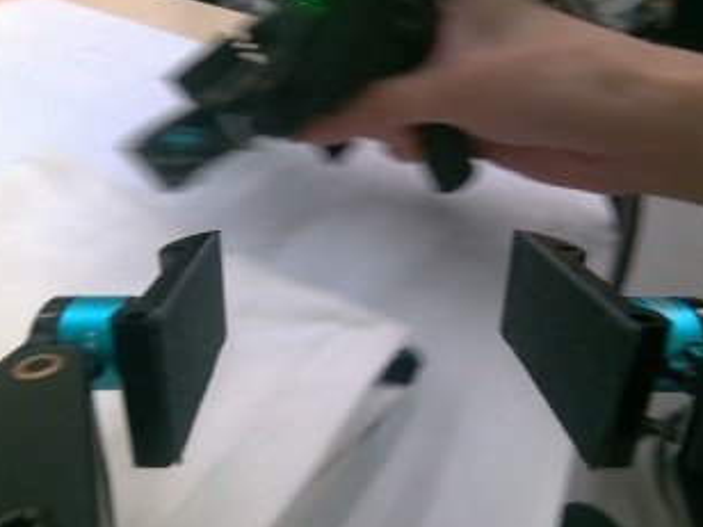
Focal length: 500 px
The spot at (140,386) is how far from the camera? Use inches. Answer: about 2.8 in
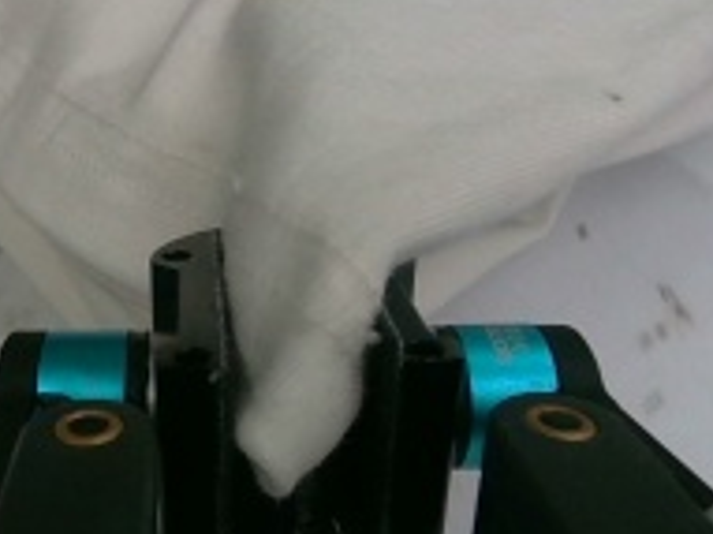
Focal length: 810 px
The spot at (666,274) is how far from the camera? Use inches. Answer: about 6.9 in
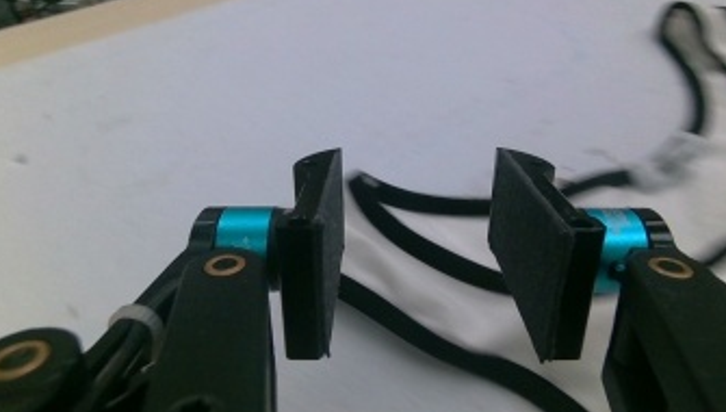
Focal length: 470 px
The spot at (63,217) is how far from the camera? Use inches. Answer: about 8.3 in
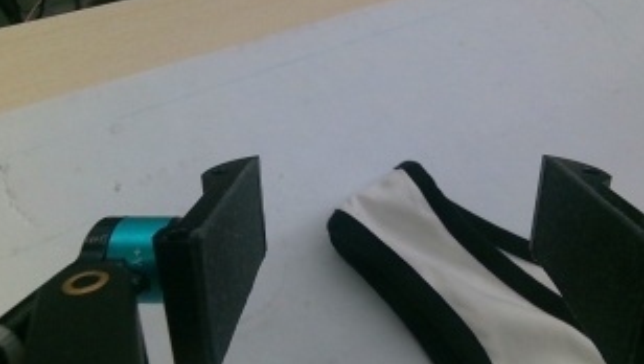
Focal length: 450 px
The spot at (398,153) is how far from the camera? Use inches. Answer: about 8.5 in
